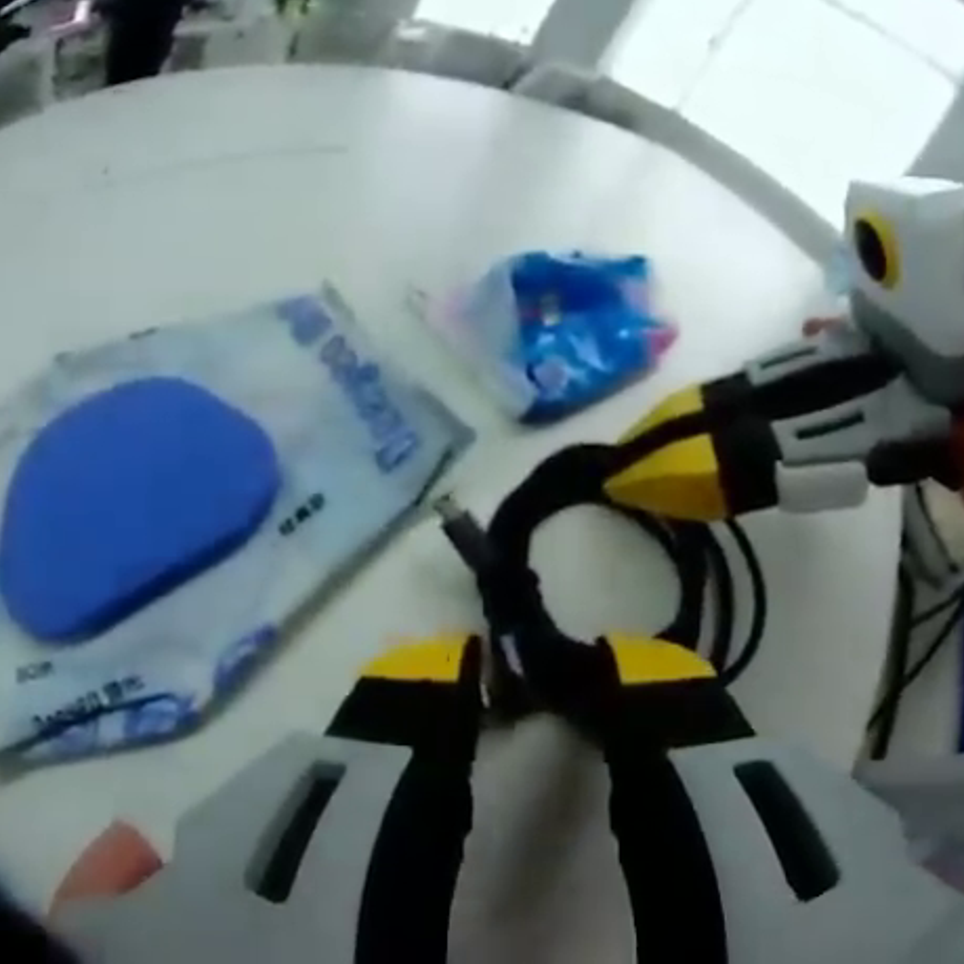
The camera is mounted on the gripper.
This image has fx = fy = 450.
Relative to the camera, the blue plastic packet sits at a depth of 21.2 cm.
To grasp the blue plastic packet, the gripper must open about 7.4 cm.
